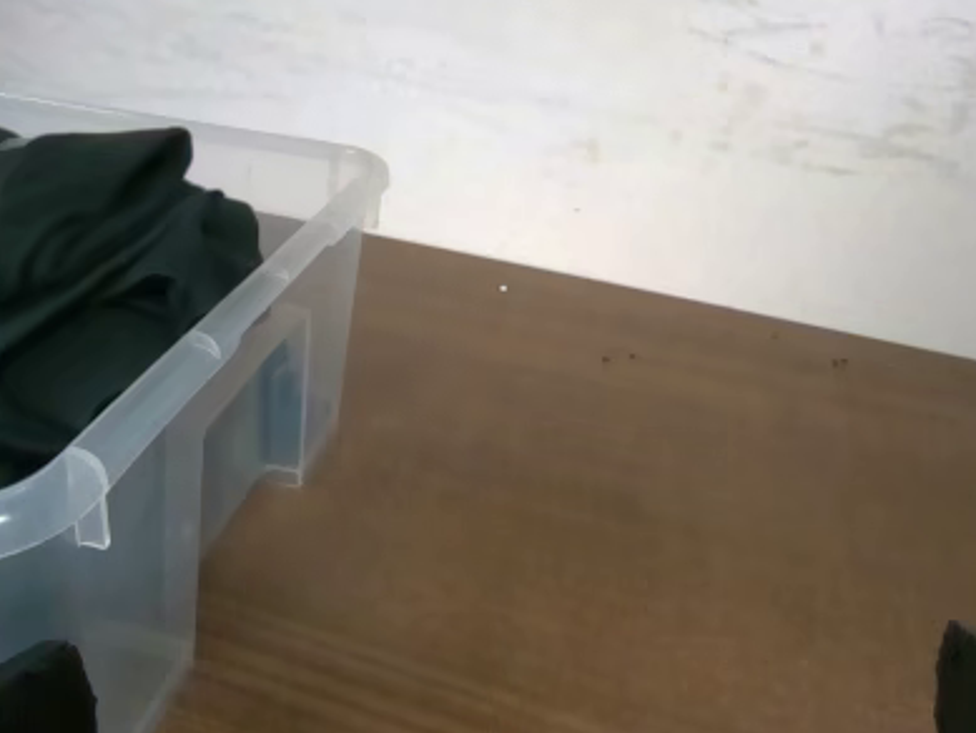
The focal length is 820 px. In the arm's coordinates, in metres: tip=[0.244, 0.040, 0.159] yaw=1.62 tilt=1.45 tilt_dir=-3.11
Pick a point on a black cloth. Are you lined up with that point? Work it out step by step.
Black cloth: pixel (89, 252)
Where the gripper would land if lowered straight down: below the picture
Error right in the picture ≈ -0.114 m
Error up in the picture ≈ 0.160 m
Picture right, in the arm's axes = (cos(yaw), sin(yaw)) = (cos(1.62), sin(1.62)) = (-0.049, 0.999)
Picture up, in the arm's axes = (-sin(yaw), cos(yaw)) = (-0.999, -0.049)
Move = error right × picture right + error up × picture up = -0.114 × (-0.049, 0.999) + 0.160 × (-0.999, -0.049) = (-0.154, -0.122) m
Target = tip + move = (0.244, 0.040) + (-0.154, -0.122) = (0.090, -0.082) m
Distance to move = √((-0.154)² + (-0.122)²) = 0.196 m
Lined up (within 0.02 m)? 0.196 ≥ 0.02, so no
